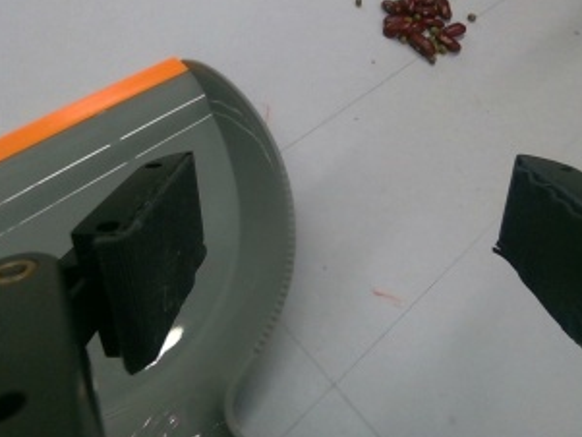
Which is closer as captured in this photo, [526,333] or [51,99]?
[526,333]

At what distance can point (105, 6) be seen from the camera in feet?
0.75

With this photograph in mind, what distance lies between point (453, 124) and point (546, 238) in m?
0.14

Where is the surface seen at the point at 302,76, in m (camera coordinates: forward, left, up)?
(0.218, -0.006, 0.074)

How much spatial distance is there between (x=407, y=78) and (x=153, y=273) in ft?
0.61

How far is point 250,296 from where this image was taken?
17.1 centimetres

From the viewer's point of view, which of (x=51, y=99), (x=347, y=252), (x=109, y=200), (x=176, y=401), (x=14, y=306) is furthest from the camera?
(x=51, y=99)

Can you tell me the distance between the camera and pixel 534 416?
156mm

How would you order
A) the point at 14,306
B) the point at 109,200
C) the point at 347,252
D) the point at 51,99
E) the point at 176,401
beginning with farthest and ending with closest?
the point at 51,99, the point at 347,252, the point at 176,401, the point at 109,200, the point at 14,306

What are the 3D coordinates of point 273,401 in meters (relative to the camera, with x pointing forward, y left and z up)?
(0.155, 0.006, -0.067)

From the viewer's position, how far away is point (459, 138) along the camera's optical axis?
208 mm

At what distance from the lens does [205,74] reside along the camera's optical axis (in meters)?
0.21

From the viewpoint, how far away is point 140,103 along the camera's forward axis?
204 mm

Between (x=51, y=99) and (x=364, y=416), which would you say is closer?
(x=364, y=416)

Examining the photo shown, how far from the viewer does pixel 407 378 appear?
16.0 cm

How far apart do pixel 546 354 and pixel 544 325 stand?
0.01m

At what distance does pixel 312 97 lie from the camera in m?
0.21

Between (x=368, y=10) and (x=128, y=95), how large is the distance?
142 millimetres

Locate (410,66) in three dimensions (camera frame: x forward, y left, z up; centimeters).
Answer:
(22.5, -6.6, 8.3)

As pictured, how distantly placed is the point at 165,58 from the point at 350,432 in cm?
19.1

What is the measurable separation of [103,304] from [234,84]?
0.520 feet

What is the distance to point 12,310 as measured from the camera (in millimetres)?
64

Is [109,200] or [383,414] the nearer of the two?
[109,200]
